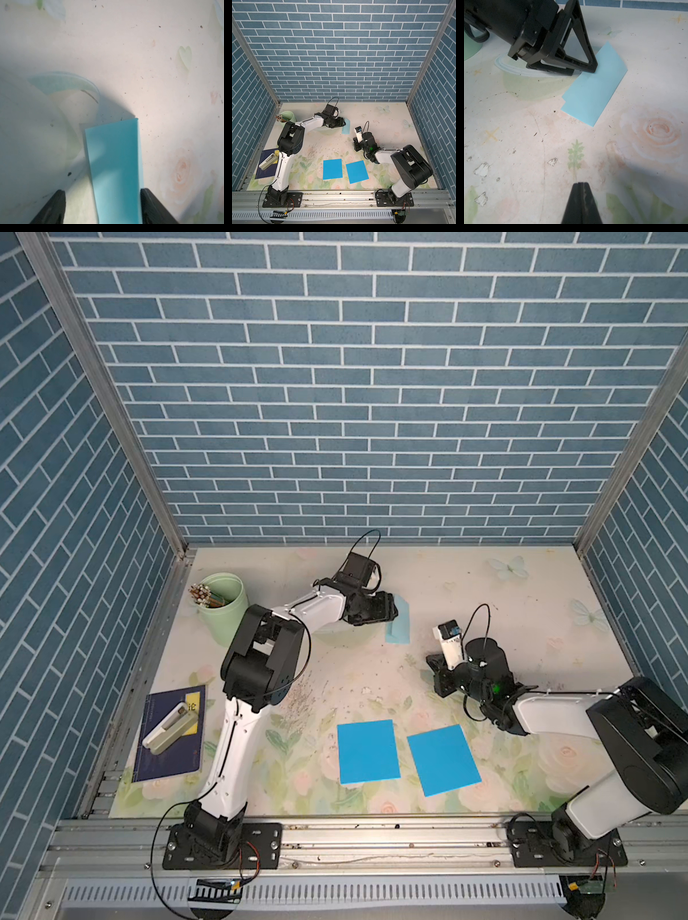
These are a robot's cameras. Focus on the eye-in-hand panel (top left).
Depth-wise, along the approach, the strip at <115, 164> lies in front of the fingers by 1 in.
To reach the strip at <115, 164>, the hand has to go right.
